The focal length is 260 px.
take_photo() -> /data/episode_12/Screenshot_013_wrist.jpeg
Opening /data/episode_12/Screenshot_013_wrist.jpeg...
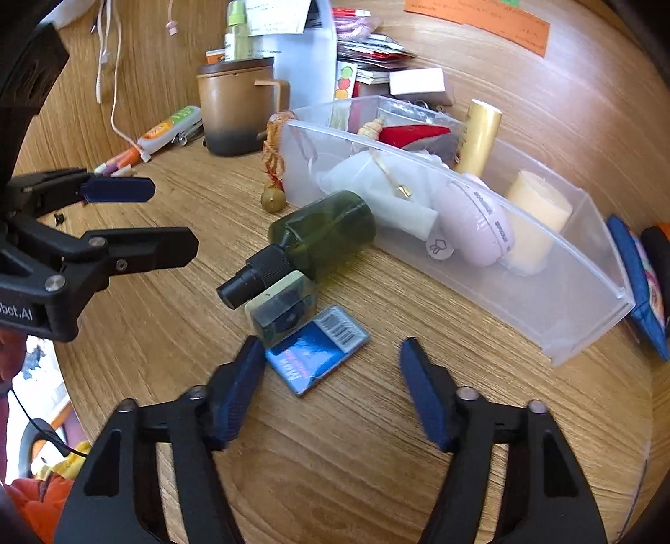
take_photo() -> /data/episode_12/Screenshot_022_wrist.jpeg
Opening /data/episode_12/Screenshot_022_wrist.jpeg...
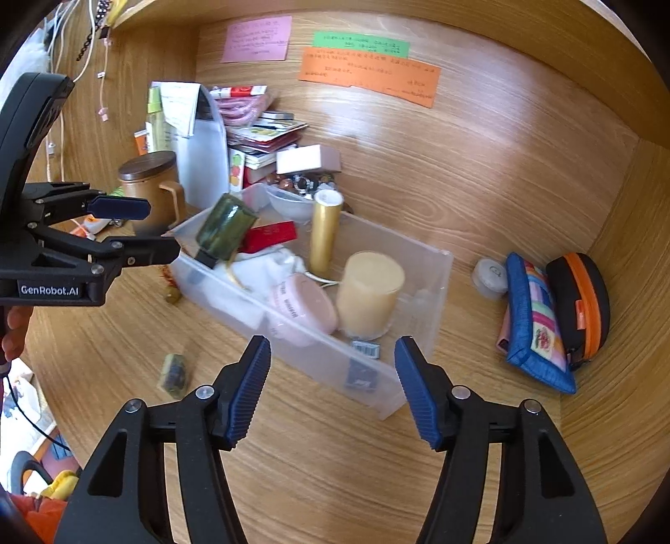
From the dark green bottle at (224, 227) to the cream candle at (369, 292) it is 0.139m.
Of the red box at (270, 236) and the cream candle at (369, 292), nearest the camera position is the cream candle.
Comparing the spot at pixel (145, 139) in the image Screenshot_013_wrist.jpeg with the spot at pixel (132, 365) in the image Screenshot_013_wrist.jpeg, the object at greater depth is the spot at pixel (145, 139) in the image Screenshot_013_wrist.jpeg.
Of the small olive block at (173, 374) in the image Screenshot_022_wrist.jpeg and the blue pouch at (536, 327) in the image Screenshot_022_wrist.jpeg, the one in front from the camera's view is the small olive block.
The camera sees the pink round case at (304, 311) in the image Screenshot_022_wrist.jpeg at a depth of 0.198m.
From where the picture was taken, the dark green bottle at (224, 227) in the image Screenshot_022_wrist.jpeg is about 0.216m away.
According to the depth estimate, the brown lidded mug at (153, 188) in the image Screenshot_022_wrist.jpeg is 0.258m from the camera.
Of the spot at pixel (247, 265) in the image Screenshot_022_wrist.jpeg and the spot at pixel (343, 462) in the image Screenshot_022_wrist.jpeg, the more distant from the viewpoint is the spot at pixel (247, 265) in the image Screenshot_022_wrist.jpeg.
